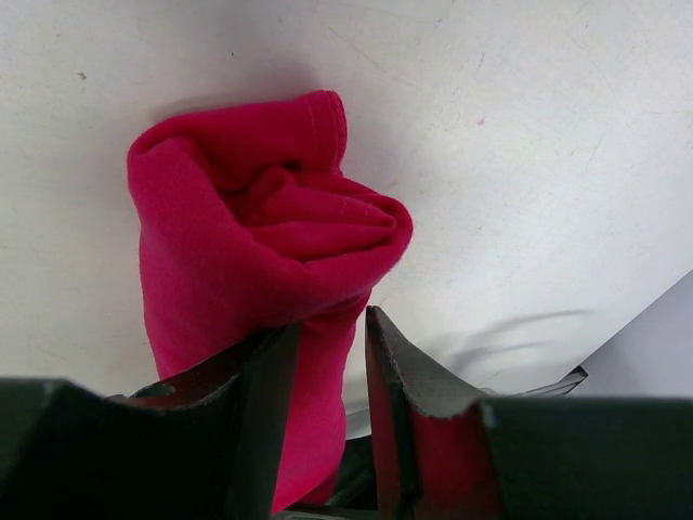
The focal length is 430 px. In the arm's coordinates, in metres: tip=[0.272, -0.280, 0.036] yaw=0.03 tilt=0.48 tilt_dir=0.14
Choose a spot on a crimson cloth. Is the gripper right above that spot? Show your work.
Crimson cloth: pixel (258, 238)
Spot straight below the gripper: (328, 313)
Error right in the picture ≈ -0.019 m
Error up in the picture ≈ 0.048 m
Picture right, in the arm's axes = (cos(yaw), sin(yaw)) = (cos(0.03), sin(0.03)) = (1.000, 0.030)
Picture up, in the arm's axes = (-sin(yaw), cos(yaw)) = (-0.030, 1.000)
Move = error right × picture right + error up × picture up = -0.019 × (1.000, 0.030) + 0.048 × (-0.030, 1.000) = (-0.020, 0.047) m
Goal = tip + move = (0.272, -0.280) + (-0.020, 0.047) = (0.252, -0.233) m
Length of the move = √((-0.020)² + 0.047²) = 0.051 m
Lined up (within 0.02 m)? 0.051 ≥ 0.02, so no
